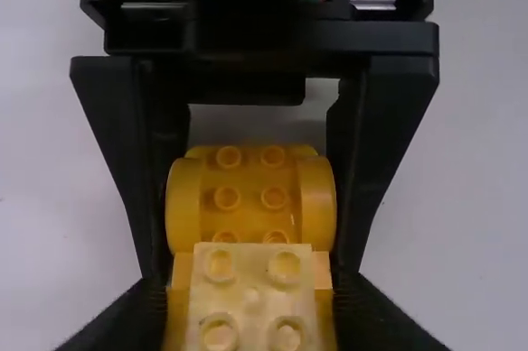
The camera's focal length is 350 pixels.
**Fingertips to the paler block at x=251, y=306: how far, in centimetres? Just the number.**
0.6

